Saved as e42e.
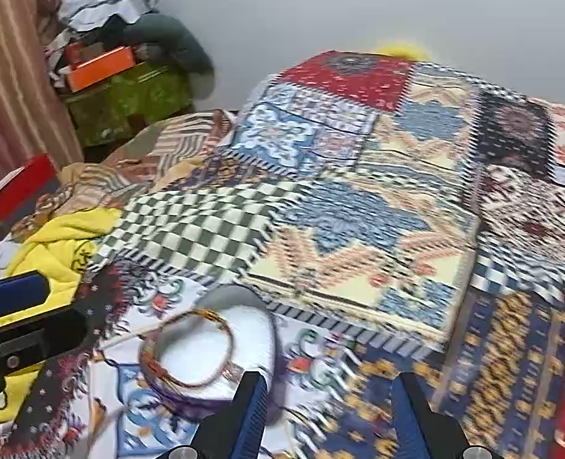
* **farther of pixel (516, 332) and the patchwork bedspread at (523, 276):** the patchwork bedspread at (523, 276)
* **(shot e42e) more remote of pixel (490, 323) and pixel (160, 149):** pixel (160, 149)
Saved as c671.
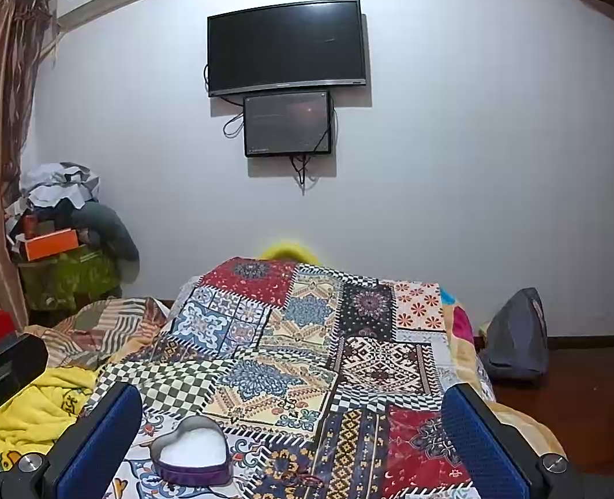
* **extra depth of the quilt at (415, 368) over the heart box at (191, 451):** 34.0 cm
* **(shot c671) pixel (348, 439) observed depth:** 40.6 cm
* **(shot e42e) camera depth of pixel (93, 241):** 54.2 cm
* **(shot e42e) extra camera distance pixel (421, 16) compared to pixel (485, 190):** 67.6 cm
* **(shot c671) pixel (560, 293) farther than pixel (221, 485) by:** 120.1 cm
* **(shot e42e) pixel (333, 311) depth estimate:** 27.2 cm
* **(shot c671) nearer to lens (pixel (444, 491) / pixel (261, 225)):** pixel (444, 491)
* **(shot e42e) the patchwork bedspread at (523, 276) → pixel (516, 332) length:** 8.1 cm
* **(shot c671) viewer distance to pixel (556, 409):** 116.5 cm
